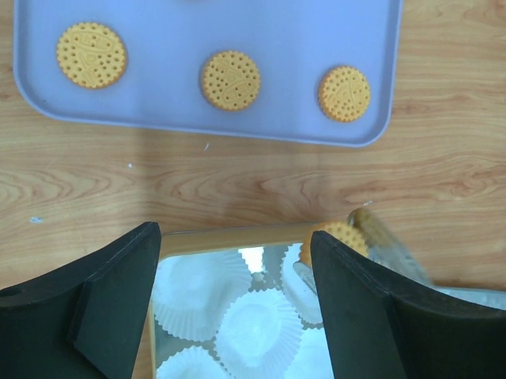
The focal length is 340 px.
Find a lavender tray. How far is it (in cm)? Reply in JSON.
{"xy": [155, 101], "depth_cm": 27.4}
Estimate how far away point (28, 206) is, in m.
0.26
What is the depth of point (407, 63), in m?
0.33
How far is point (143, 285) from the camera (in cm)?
12.8
